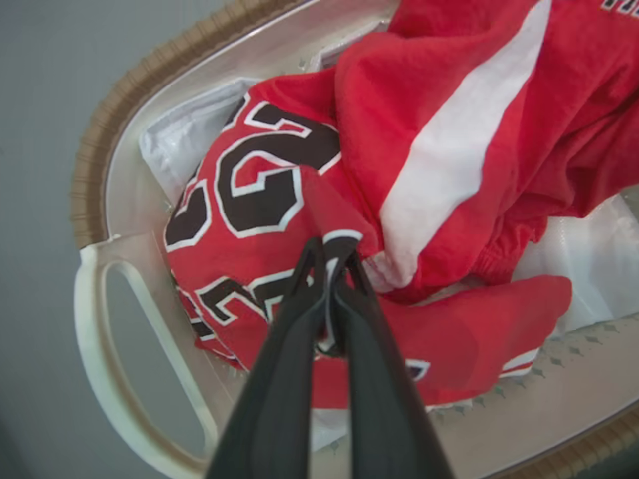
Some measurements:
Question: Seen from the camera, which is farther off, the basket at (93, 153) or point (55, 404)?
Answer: The more distant is point (55, 404).

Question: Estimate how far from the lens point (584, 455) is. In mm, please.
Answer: Estimated at 130 millimeters.

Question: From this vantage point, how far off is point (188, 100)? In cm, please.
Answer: I'd estimate 14.8 centimeters.

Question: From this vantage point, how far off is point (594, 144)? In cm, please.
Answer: It's roughly 14.8 centimeters from the lens.

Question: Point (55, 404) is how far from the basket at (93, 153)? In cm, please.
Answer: I'd say 31.3 centimeters.

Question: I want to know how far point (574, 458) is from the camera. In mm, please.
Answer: Its depth is about 131 millimeters.

